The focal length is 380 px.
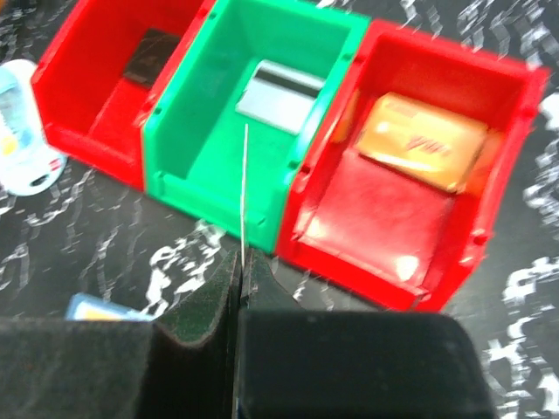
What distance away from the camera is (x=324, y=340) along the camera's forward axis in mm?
32

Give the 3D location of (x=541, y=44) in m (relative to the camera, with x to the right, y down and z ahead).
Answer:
(0.225, -0.142, 0.334)

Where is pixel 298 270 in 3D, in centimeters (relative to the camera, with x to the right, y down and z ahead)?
(1.5, 5.0, 31.4)

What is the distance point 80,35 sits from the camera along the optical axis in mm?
326

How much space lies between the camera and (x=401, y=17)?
0.36m

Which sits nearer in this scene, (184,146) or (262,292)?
(262,292)

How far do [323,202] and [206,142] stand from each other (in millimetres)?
122

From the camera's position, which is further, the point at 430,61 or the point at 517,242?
the point at 517,242

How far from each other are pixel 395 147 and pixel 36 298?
0.35 m

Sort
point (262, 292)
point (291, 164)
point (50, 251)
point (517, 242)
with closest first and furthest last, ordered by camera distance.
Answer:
point (262, 292) → point (291, 164) → point (517, 242) → point (50, 251)

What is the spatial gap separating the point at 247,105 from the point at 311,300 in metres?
0.18

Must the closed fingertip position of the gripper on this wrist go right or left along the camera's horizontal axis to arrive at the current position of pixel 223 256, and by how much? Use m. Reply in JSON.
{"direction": "left", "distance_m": 0.035}

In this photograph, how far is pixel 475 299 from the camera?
11.40 inches

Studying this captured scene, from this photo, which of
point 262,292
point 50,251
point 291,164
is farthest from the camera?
point 50,251

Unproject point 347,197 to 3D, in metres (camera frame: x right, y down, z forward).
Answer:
(0.056, -0.010, 0.320)

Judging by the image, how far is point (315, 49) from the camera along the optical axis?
312mm

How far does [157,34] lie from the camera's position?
38.1 centimetres

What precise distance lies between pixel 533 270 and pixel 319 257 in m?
0.16

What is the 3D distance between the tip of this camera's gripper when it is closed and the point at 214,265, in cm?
18.3

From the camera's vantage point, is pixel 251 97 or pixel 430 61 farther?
pixel 251 97

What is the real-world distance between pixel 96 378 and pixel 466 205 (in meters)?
0.28

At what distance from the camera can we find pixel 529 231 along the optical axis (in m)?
0.30

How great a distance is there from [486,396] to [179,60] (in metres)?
0.30

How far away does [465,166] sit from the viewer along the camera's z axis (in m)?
0.30

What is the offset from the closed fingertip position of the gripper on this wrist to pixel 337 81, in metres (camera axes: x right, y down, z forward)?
(0.054, -0.107, 0.115)

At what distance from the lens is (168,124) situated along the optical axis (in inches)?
11.31

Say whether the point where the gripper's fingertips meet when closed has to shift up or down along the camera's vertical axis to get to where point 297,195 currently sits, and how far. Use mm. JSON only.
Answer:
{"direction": "up", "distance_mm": 29}
